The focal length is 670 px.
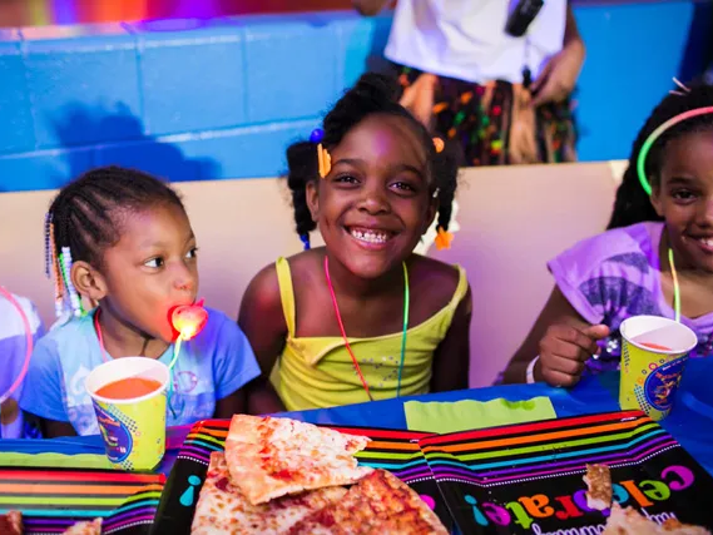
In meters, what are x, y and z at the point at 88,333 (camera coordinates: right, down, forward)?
(-0.54, 0.13, 1.35)

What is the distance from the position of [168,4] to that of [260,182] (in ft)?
7.61

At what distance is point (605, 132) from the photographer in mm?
3392

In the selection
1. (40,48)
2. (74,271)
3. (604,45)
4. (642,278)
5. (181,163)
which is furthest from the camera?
(604,45)

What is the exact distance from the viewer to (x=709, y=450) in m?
1.07

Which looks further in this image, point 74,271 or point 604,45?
point 604,45

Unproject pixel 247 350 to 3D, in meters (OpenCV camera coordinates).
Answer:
(-0.24, 0.18, 1.46)

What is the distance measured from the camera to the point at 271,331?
5.30ft

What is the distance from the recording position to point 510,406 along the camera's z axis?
3.82ft

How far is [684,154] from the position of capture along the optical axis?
4.60 ft

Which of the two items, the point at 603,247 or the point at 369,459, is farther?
the point at 603,247

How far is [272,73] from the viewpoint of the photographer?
8.09 feet

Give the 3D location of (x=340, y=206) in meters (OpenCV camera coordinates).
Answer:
(-0.03, -0.13, 1.41)

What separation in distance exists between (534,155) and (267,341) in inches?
63.4

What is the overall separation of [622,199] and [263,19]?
4.78 feet

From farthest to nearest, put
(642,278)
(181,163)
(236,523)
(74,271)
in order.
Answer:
(181,163) → (642,278) → (74,271) → (236,523)

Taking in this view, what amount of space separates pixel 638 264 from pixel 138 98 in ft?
5.49

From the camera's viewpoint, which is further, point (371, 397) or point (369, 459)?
point (371, 397)

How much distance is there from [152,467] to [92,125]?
162 cm

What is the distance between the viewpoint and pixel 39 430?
1.40 meters

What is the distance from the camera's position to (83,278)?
128 centimetres

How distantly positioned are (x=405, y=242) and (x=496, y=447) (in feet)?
1.82

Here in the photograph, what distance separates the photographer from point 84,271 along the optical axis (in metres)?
1.27
